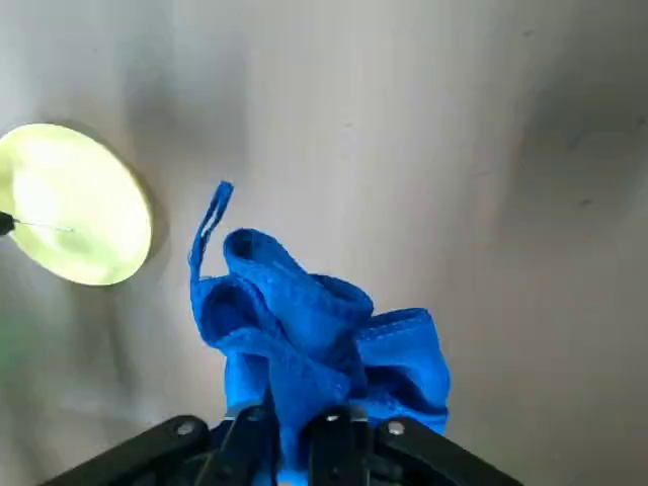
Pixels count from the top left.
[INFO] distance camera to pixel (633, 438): 18.4 inches
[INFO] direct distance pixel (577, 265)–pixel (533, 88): 7.0 inches
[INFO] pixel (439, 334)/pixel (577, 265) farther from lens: Pixel (439, 334)
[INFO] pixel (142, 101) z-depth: 14.7 inches
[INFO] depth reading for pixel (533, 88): 12.6 inches
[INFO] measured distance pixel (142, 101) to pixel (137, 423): 19.2 inches
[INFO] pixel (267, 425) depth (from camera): 4.2 inches
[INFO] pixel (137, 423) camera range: 23.7 inches
